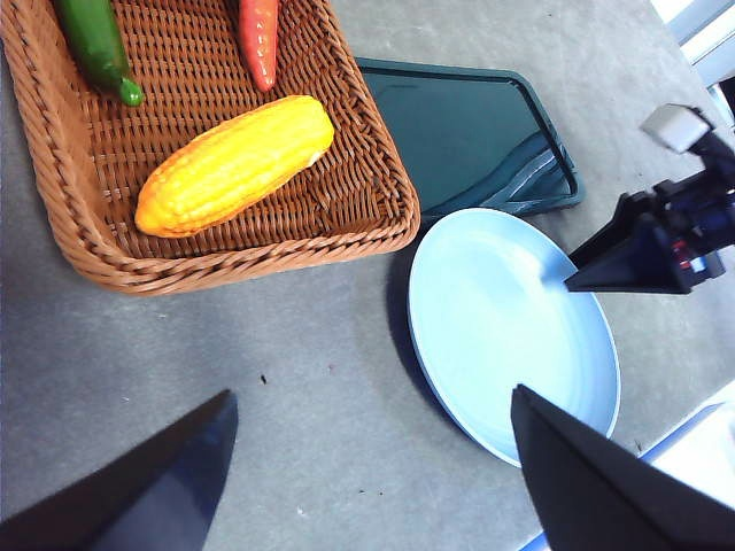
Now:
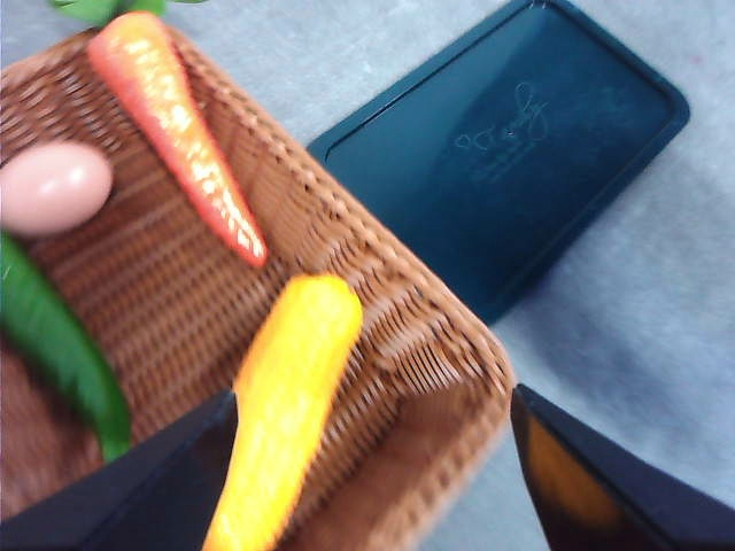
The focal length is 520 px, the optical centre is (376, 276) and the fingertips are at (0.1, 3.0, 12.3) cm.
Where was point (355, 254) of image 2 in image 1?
[344, 107]
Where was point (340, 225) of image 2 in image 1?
[343, 83]
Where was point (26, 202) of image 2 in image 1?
out of view
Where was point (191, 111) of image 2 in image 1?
out of view
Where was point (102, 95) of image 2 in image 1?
out of view
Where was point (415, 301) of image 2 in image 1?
[372, 152]
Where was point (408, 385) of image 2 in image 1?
[333, 221]
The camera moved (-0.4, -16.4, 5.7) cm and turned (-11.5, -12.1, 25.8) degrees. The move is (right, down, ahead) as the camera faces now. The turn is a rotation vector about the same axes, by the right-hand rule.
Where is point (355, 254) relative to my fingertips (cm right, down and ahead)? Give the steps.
In image 1: (344, 107)
Lens distortion: small
Without the rotation = (344, 107) rotated by (11.5, 12.1, -25.8) degrees = (352, -4)
Disparity in y = -4 − 254 = -258 px
Pixels from centre = -4 − 276 = -280 px
Depth = (focal length × move down − pixels from centre × move ahead) / disparity = (520 × (-16.4) − (-280) × 5.7) / (-258) = (-8528 − (-1596)) / (-258) = -6932 / (-258) = 26.9 cm
Right of the camera = (x − centre x) × depth / focal length = (355 − 376) × 26.9 / 520 = -1.1 cm
Down from the camera = (y − centre y) × depth / focal length = (254 − 276) × 26.9 / 520 = -1.1 cm
Offset = (right, down, depth) − fingertips = (-1.1, -1.1, 26.9) − (0.1, 3.0, 12.3) = (-1.2, -4.1, 14.6) cm
Between the fingers? no
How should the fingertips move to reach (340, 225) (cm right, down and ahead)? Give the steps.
In image 1: (343, 83)
Lens distortion: small
Without the rotation = (343, 83) rotated by (11.5, 12.1, -25.8) degrees = (339, -28)
Disparity in y = -28 − 225 = -253 px
Pixels from centre = -28 − 276 = -304 px
Depth = (focal length × move down − pixels from centre × move ahead) / disparity = (520 × (-16.4) − (-304) × 5.7) / (-253) = (-8528 − (-1732.8)) / (-253) = -6795.2 / (-253) = 26.9 cm
Right of the camera = (x − centre x) × depth / focal length = (340 − 376) × 26.9 / 520 = -1.9 cm
Down from the camera = (y − centre y) × depth / focal length = (225 − 276) × 26.9 / 520 = -2.6 cm
Offset = (right, down, depth) − fingertips = (-1.9, -2.6, 26.9) − (0.1, 3.0, 12.3) = (-2.0, -5.6, 14.6) cm
Between the fingers? no
